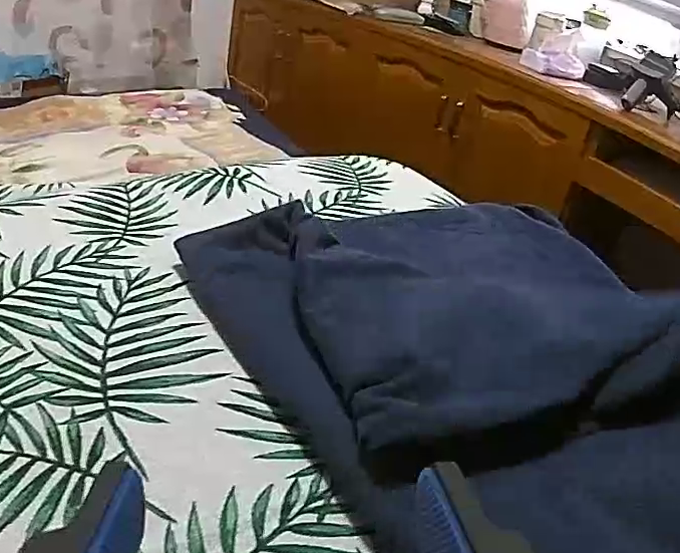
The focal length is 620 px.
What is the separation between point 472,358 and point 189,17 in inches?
84.24

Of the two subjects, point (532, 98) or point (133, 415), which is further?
point (532, 98)

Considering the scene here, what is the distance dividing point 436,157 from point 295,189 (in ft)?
3.992

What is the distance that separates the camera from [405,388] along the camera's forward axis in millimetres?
256

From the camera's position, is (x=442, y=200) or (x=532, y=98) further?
(x=532, y=98)

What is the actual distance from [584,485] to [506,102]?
4.361 ft

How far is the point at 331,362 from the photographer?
0.922 feet

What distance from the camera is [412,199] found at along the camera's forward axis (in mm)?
503

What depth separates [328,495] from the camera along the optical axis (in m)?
0.238

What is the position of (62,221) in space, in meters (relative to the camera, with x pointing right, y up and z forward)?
(-0.181, 0.038, 0.377)

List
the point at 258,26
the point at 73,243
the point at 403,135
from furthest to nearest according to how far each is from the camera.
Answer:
the point at 258,26, the point at 403,135, the point at 73,243

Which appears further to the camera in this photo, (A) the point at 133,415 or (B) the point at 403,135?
(B) the point at 403,135

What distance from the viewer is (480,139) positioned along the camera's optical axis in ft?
4.929

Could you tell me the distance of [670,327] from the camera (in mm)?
268

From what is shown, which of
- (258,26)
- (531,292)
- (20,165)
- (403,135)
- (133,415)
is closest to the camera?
(133,415)

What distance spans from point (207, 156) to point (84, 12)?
1.065 meters

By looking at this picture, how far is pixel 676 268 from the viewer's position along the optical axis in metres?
1.396

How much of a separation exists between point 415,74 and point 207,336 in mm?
1465

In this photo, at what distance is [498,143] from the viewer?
146.2 cm

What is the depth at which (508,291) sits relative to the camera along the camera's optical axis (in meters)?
0.314

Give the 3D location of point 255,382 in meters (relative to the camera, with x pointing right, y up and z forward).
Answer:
(-0.040, -0.050, 0.286)

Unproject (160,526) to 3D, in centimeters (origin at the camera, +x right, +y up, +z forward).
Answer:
(-6.6, -9.3, 20.9)

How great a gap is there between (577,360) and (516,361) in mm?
29
